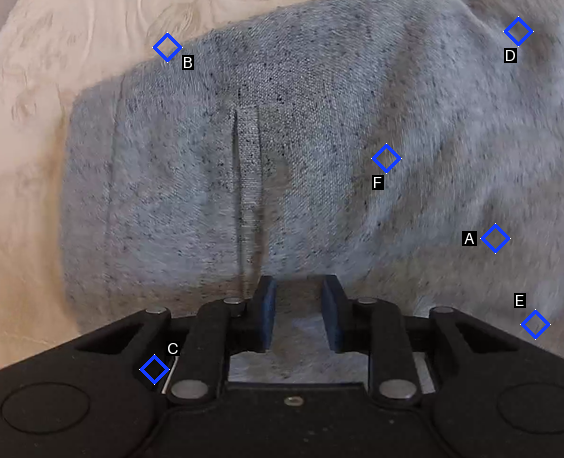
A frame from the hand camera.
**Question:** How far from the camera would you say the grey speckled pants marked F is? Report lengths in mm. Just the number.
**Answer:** 132

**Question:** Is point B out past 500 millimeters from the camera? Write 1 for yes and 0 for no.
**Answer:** 0

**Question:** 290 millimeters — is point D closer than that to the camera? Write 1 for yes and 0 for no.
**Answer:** 1

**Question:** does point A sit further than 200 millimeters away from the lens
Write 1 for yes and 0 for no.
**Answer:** 0

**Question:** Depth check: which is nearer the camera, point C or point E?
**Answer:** point C

